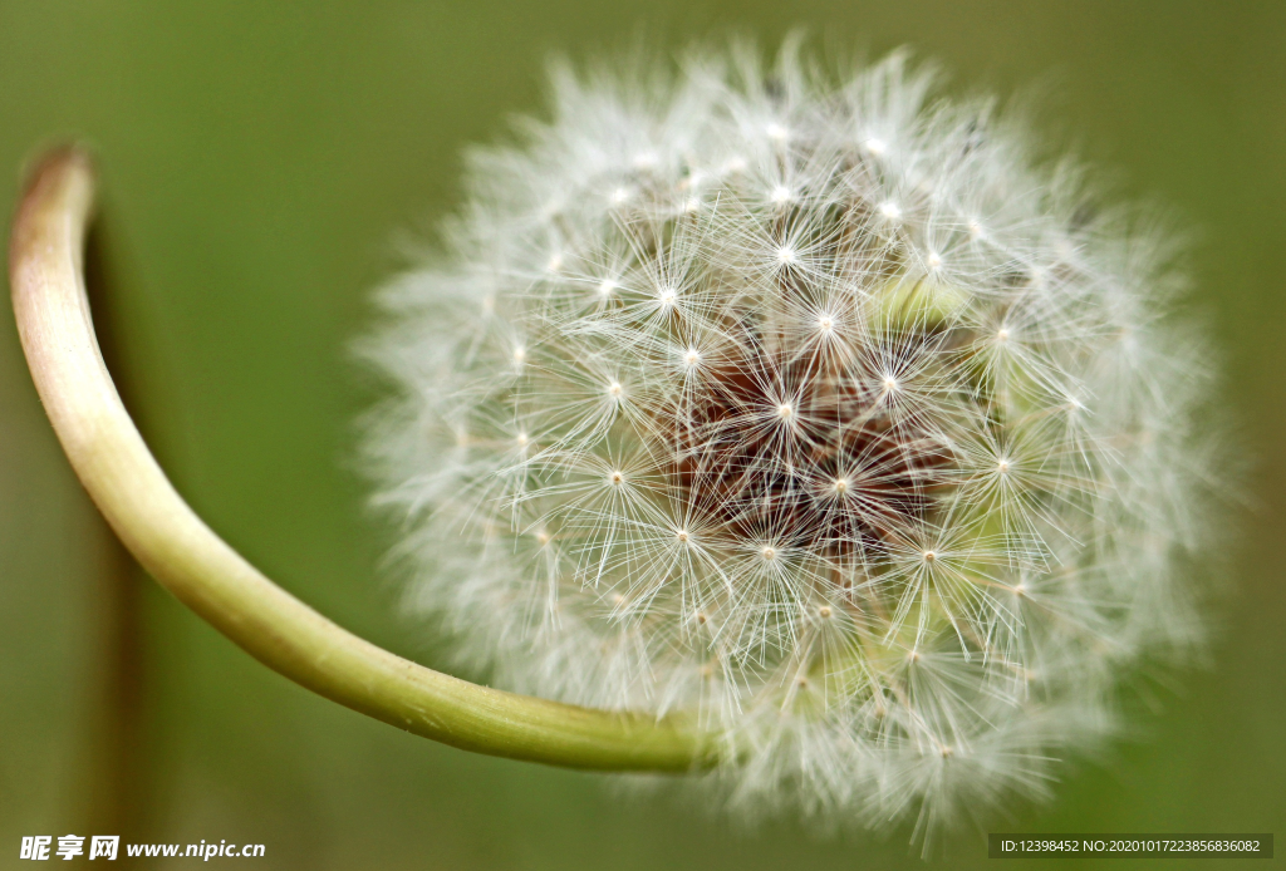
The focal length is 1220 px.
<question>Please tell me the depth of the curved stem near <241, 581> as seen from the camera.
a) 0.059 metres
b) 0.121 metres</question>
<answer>a</answer>
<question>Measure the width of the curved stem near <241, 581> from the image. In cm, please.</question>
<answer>0.3 centimetres</answer>
